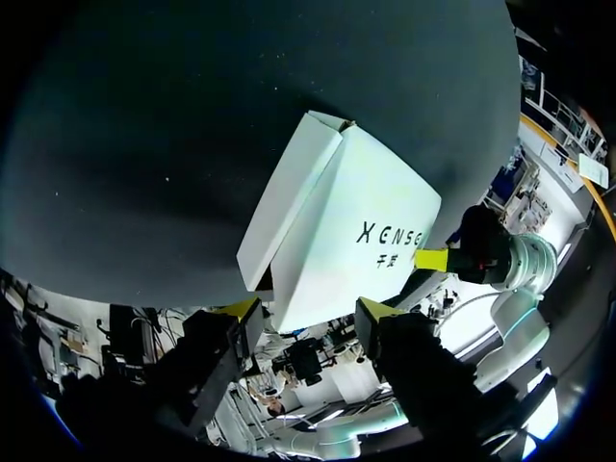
Operator: Not the pixel distance, the real one: how far is the box at x=346, y=221 from the spot at x=386, y=97? Give it in centimeters.
Robot: 10.9
Operator: Determine the distance from the spot at x=279, y=391 to the spot at x=216, y=214. Give it in centimeters.
Robot: 270.4
Operator: what depth is the spot at x=279, y=391 at
Give it in centimeters.
Robot: 187.9
Operator: Could you check if the box at x=346, y=221 is closer to the camera than 20 centimetres? Answer yes or no.
Robot: yes
Operator: If I drew a straight line from the spot at x=253, y=210 to the spot at x=266, y=348, how long would it be? Give it in centimeters.
Robot: 245.7
Operator: Estimate how far the spot at x=159, y=150 lies from the spot at x=350, y=61 in the physical scene. Give it in centimeters.
Robot: 13.3
Operator: The spot at x=386, y=97 is how far from the camera? Give it in centimeters.
Robot: 13.1
Operator: Camera-wise, the spot at x=253, y=210 or the spot at x=266, y=348, which is closer?
Robot: spot at x=253, y=210
